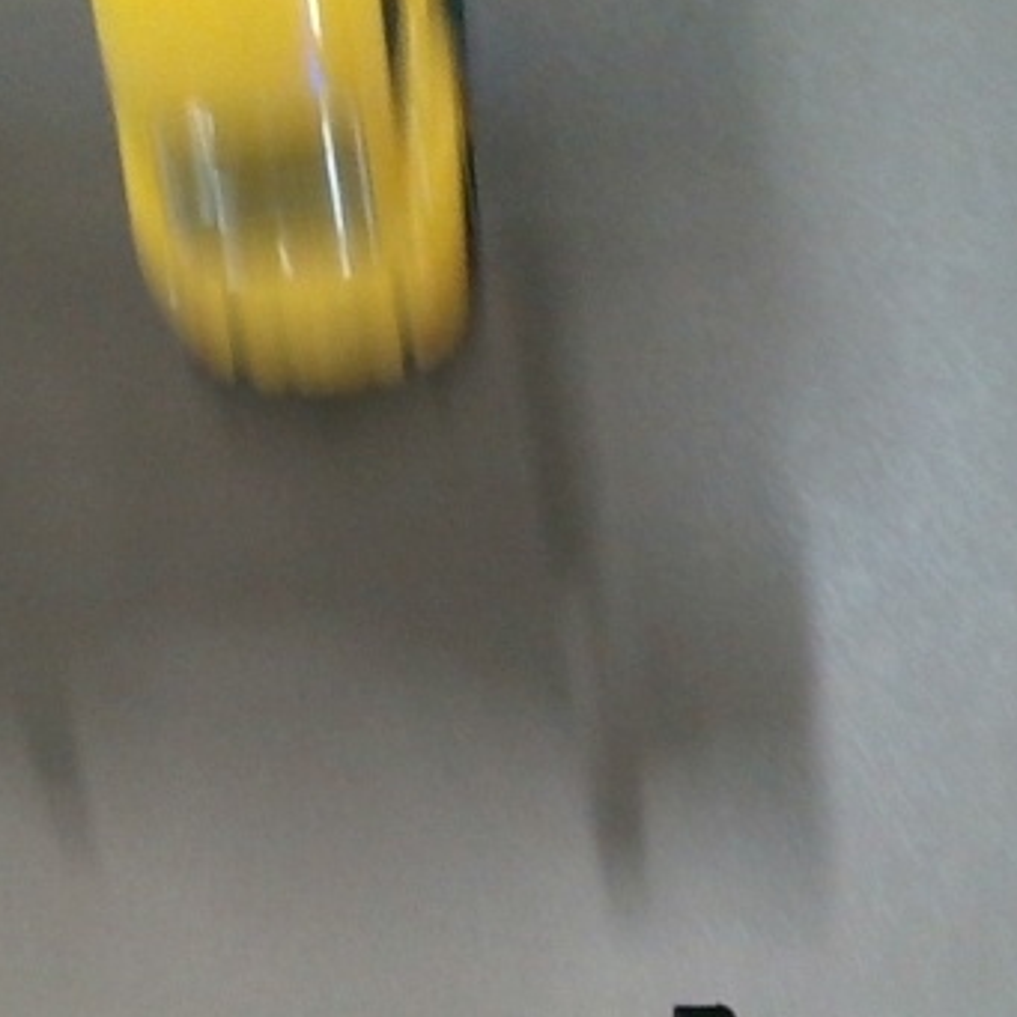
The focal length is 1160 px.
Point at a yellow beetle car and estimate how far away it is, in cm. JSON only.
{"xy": [275, 19], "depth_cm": 13.3}
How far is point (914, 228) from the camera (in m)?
0.159
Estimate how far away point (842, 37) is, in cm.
15.5
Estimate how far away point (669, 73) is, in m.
0.159
